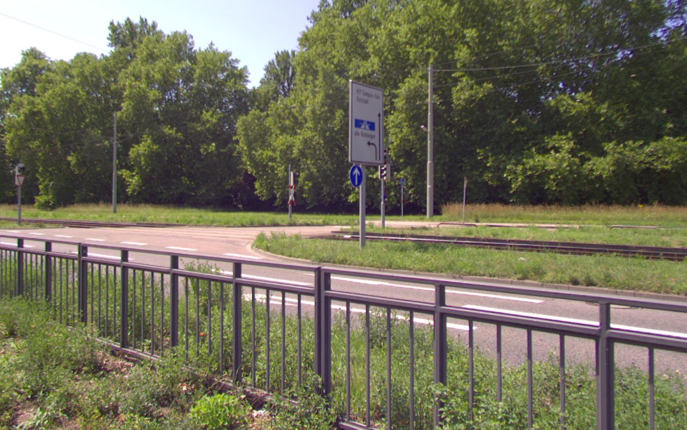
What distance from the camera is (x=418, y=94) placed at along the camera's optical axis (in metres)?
41.8

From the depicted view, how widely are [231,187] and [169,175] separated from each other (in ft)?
33.1

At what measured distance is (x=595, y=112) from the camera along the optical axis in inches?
1597

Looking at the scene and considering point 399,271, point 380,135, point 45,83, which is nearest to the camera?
point 399,271

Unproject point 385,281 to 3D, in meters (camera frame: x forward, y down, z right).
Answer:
(11.09, 1.34, 0.84)

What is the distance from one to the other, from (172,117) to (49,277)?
60.6 m

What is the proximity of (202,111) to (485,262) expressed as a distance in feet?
203

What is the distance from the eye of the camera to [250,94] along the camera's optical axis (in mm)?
74202

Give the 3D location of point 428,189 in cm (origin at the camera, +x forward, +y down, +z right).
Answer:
(4383, -204, 689)

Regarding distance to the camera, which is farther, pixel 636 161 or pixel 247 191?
pixel 247 191

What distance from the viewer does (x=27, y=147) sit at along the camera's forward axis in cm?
6148

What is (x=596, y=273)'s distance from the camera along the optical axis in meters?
10.2

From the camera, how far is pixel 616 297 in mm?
9551

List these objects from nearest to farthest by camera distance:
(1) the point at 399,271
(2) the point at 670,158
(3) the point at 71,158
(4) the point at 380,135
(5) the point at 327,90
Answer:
(1) the point at 399,271 → (4) the point at 380,135 → (2) the point at 670,158 → (5) the point at 327,90 → (3) the point at 71,158

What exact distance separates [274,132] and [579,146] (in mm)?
30153

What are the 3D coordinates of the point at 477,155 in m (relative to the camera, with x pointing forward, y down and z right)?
(43.06, -4.71, 10.63)

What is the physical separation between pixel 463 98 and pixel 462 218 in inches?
405

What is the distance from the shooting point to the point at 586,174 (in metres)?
39.0

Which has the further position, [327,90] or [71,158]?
[71,158]

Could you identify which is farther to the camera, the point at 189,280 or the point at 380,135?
the point at 380,135

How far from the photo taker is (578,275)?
33.4 feet

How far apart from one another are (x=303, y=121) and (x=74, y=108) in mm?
31858

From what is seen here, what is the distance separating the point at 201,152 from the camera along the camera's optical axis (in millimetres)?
60478
